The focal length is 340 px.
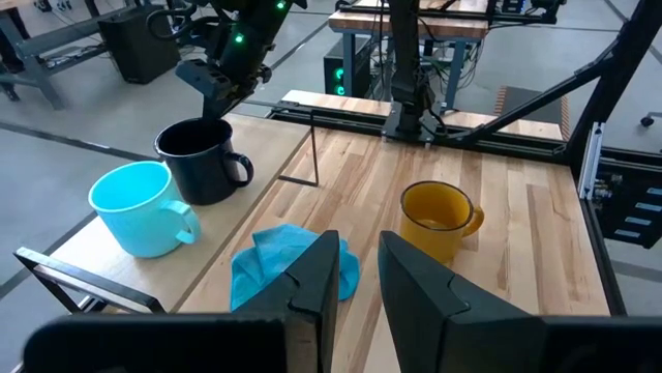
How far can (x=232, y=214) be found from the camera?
0.457 m

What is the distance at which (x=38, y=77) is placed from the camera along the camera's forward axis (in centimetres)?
284.1

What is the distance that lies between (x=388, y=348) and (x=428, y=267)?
440 mm

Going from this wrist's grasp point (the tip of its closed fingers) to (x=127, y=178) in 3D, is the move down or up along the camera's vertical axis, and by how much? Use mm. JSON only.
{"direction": "up", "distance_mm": 32}

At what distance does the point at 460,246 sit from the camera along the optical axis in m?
0.591

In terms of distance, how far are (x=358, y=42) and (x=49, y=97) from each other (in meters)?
2.835

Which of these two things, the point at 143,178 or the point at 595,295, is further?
the point at 595,295

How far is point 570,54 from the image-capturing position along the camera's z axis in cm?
325.0

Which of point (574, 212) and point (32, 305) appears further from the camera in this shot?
point (32, 305)

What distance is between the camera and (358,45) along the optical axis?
6.595ft

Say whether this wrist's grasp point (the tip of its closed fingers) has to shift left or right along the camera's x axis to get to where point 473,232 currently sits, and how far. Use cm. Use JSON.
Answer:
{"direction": "right", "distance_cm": 23.2}

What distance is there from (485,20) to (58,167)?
2837 mm

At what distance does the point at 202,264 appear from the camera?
39.7 cm

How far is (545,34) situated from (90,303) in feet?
15.027

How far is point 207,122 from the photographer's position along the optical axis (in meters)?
0.472

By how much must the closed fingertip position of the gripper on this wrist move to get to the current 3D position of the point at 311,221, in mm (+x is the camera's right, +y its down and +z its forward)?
(-51, 42, 536)

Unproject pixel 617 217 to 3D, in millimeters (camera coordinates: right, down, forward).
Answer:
(659, 64, 770)

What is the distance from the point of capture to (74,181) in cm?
219.9

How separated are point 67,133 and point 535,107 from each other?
3257mm

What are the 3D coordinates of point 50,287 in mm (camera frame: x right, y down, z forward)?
(-364, 126, 426)

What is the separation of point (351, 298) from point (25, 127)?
3.486 meters

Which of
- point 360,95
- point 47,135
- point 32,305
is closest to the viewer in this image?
point 32,305

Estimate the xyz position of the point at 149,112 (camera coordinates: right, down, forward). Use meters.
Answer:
(-1.584, -0.662, 2.867)

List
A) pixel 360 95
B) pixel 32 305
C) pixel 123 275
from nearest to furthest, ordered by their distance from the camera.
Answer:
pixel 123 275
pixel 32 305
pixel 360 95

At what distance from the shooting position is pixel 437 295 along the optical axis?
6.6 centimetres

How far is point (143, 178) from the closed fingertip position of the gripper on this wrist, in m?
0.378

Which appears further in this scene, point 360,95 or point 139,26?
point 139,26
